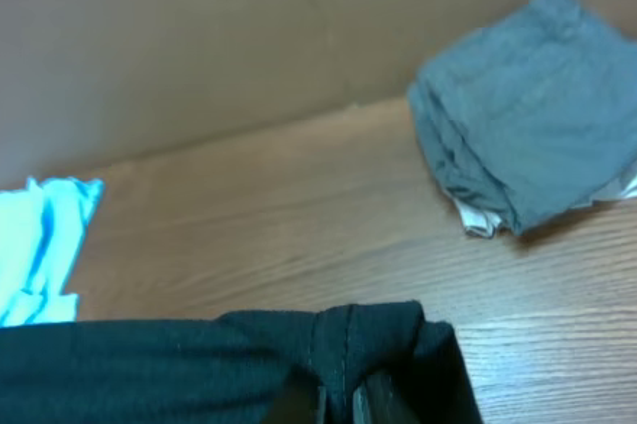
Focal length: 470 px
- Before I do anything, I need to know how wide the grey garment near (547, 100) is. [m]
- 0.278m.
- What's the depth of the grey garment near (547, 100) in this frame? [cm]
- 56.6cm.
